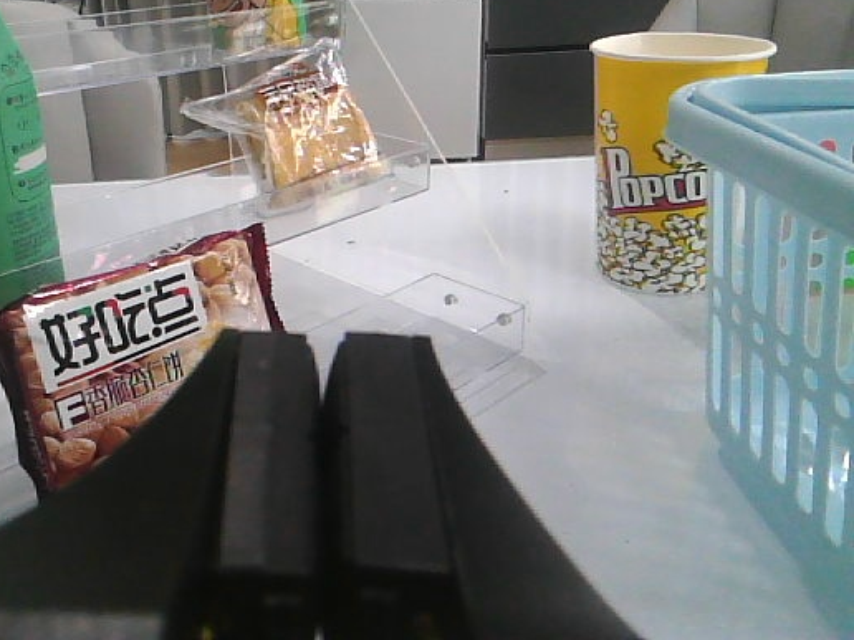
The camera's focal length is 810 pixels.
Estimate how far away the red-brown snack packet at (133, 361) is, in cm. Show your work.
Physical size ≈ 13.0 cm
Edge pixels: (11, 403), (275, 313)
Size in the image = √((275 - 11)² + (403 - 313)²) = 279 px
Depth = focal length × physical size / size in the image = 810 × 13.0 / 279 = 37.7 cm
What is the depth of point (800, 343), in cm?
32.3
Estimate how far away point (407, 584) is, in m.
0.068
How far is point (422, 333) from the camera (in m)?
0.561
